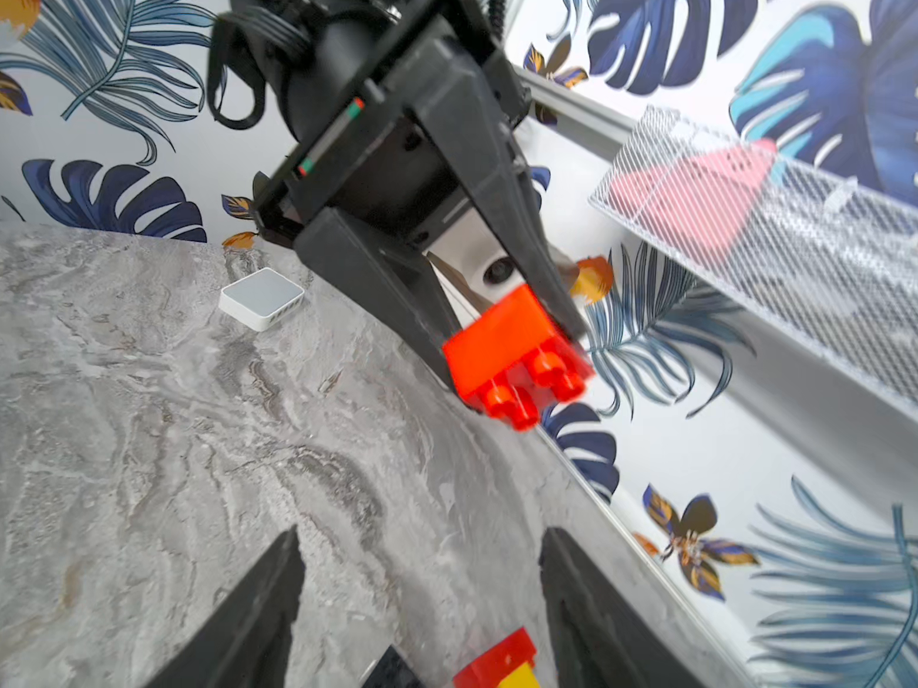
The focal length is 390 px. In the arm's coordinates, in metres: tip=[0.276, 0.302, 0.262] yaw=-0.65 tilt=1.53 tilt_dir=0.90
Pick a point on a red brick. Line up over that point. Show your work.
Red brick: at (515, 360)
Where the gripper would land: below the image
Offset right in the image ≈ 0.007 m
Offset up in the image ≈ 0.033 m
Image right, in the arm's axes = (cos(yaw), sin(yaw)) = (cos(-0.65), sin(-0.65)) = (0.796, -0.605)
Image up, in the arm's axes = (-sin(yaw), cos(yaw)) = (0.605, 0.796)
Move = offset right × image right + offset up × image up = 0.007 × (0.796, -0.605) + 0.033 × (0.605, 0.796) = (0.026, 0.022) m
Goal = tip + move = (0.276, 0.302) + (0.026, 0.022) = (0.302, 0.324) m
Distance to move = √(0.026² + 0.022²) = 0.034 m
Lined up already (within 0.02 m)? 0.034 ≥ 0.02, so no
